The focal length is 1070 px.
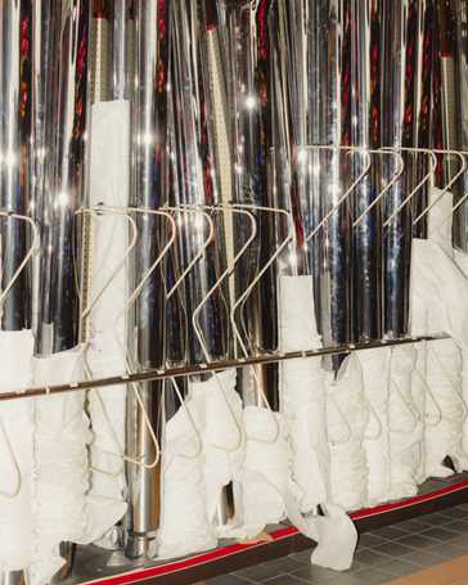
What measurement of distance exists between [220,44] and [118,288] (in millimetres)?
1010

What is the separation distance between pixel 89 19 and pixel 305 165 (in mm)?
1047

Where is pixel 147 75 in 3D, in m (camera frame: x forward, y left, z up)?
(3.39, 0.28, 0.70)

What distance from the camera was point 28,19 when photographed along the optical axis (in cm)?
314

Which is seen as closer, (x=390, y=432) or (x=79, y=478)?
(x=79, y=478)

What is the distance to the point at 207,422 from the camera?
3.62 m

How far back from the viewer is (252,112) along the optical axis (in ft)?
12.3

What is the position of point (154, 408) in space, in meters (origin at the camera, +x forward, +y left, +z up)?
(3.48, 0.26, -0.37)

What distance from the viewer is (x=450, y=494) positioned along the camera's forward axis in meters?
4.42

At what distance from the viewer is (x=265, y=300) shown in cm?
384

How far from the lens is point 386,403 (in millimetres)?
4061

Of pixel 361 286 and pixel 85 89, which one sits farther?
pixel 361 286

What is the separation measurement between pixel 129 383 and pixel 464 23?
7.67ft

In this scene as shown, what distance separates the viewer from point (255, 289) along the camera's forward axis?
3.85 metres

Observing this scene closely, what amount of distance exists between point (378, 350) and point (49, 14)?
172cm

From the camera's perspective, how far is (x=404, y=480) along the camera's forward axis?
418 cm

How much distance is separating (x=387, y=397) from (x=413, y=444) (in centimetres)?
25

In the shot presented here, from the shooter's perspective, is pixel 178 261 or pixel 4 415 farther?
pixel 178 261

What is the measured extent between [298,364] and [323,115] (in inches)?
37.1

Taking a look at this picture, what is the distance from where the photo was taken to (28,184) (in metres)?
3.14

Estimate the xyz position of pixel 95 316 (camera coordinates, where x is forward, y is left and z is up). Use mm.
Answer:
(3483, 450, -79)
